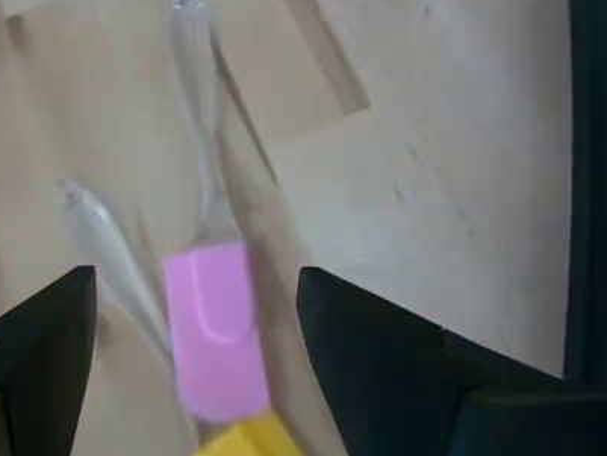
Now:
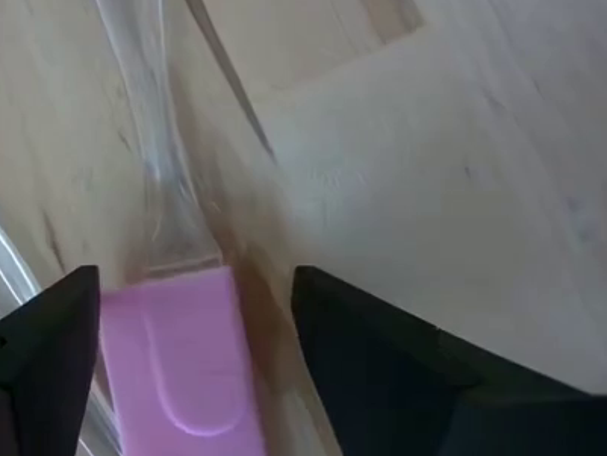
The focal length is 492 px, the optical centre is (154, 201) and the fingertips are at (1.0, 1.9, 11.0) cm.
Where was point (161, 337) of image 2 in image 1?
[201, 280]
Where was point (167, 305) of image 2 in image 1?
[206, 263]
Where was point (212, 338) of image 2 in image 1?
[232, 283]
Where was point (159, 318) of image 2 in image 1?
[201, 270]
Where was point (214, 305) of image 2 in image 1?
[234, 264]
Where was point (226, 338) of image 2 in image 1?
[240, 283]
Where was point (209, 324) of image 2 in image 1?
[230, 274]
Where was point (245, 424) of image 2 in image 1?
[251, 337]
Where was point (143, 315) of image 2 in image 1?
[191, 268]
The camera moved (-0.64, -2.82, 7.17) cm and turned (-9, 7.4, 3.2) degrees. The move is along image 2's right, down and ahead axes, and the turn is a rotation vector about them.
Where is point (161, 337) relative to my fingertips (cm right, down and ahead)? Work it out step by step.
In image 1: (201, 280)
Lens distortion: small
Without the rotation = (201, 280) rotated by (9, -7.4, -3.2) degrees = (139, 201)
Disparity in y = 201 - 337 = -136 px
Pixels from centre = 201 - 201 = 0 px
Depth = (focal length · move down - pixels from centre · move ahead) / disparity = (492 · (-2.82) - 0 · 7.17) / (-136) = (-1387.44 - 0) / (-136) = -1387.44 / (-136) = 10.2 cm
Right of the camera = (x - centre x) · depth / focal length = (161 - 154) · 10.2 / 492 = 0.1 cm
Down from the camera = (y - centre y) · depth / focal length = (337 - 201) · 10.2 / 492 = 2.8 cm
From the fingertips = (right, down, depth) - fingertips = (0.1, 2.8, 10.2) - (1.0, 1.9, 11.0) = (-0.9, 0.9, -0.8) cm
Between the fingers? yes
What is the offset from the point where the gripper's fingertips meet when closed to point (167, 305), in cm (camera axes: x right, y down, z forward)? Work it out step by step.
In image 1: (206, 263)
Lens distortion: small
Without the rotation = (206, 263) rotated by (9, -7.4, -3.2) degrees = (143, 184)
Disparity in y = 184 - 305 = -121 px
Pixels from centre = 184 - 201 = -17 px
Depth = (focal length · move down - pixels from centre · move ahead) / disparity = (492 · (-2.82) - (-17) · 7.17) / (-121) = (-1387.44 - (-121.89)) / (-121) = -1265.55 / (-121) = 10.5 cm
Right of the camera = (x - centre x) · depth / focal length = (167 - 154) · 10.5 / 492 = 0.3 cm
Down from the camera = (y - centre y) · depth / focal length = (305 - 201) · 10.5 / 492 = 2.2 cm
From the fingertips = (right, down, depth) - fingertips = (0.3, 2.2, 10.5) - (1.0, 1.9, 11.0) = (-0.7, 0.3, -0.5) cm
Between the fingers? yes
